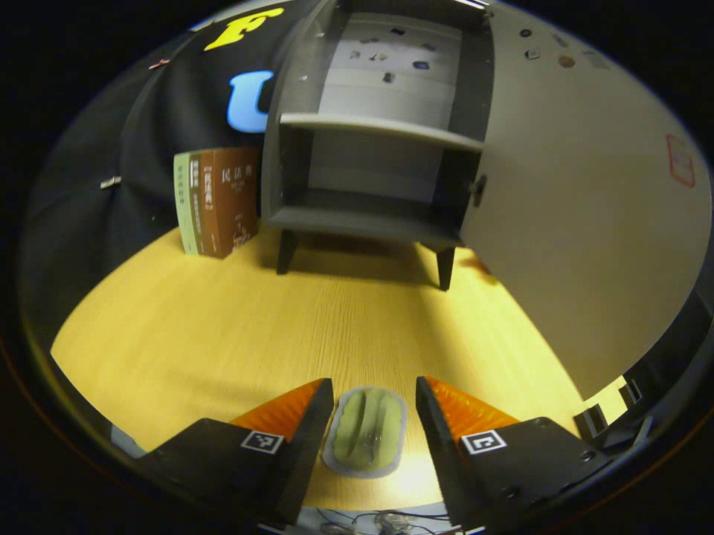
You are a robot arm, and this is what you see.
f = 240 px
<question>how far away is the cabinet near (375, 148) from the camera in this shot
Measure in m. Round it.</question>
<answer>Looks like 0.55 metres.</answer>
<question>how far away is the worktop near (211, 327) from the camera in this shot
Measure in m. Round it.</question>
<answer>Looks like 0.30 metres.</answer>
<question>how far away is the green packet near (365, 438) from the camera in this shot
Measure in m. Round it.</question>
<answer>Looks like 0.18 metres.</answer>
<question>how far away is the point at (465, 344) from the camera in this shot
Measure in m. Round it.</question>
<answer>Looks like 0.34 metres.</answer>
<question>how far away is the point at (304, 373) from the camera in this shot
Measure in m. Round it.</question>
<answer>Looks like 0.26 metres.</answer>
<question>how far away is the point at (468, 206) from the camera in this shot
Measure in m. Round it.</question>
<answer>Looks like 0.37 metres.</answer>
